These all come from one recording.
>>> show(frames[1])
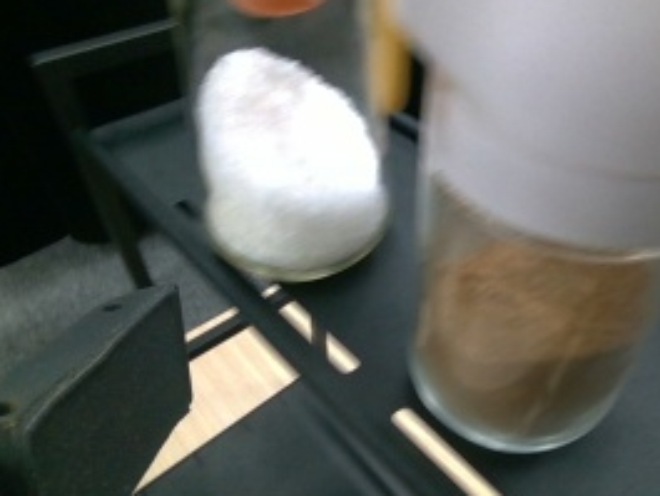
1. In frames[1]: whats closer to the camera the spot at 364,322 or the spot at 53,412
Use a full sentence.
In the depth comparison of the spot at 364,322 and the spot at 53,412, the closer one is the spot at 53,412.
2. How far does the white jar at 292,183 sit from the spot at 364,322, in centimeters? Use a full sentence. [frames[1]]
The direct distance between the spot at 364,322 and the white jar at 292,183 works out to 5.4 cm.
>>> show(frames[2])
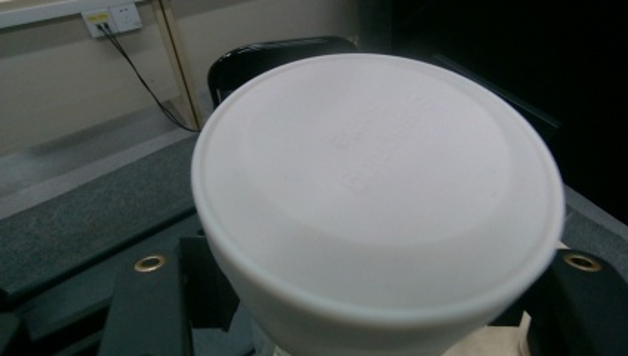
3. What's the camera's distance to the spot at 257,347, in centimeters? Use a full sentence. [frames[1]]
Looking through the camera, the spot at 257,347 is about 53.3 cm away.
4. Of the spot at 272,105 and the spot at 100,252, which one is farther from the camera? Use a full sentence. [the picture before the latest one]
In terms of distance to the camera, between the spot at 100,252 and the spot at 272,105 the larger belongs to the spot at 100,252.
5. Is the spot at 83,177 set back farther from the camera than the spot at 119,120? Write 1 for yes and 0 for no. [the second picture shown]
0
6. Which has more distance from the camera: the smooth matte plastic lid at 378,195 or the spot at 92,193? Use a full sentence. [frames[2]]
Between the spot at 92,193 and the smooth matte plastic lid at 378,195, the one lying at greater depth is the spot at 92,193.
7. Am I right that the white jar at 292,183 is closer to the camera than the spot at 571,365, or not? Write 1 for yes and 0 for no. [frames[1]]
0
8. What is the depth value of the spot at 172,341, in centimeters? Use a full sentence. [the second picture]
Seen from the camera, the spot at 172,341 lies at a depth of 6.1 cm.
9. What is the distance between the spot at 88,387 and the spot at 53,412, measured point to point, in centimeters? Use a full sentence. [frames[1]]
In the real scene, the spot at 88,387 and the spot at 53,412 are separated by 0.6 cm, point to point.
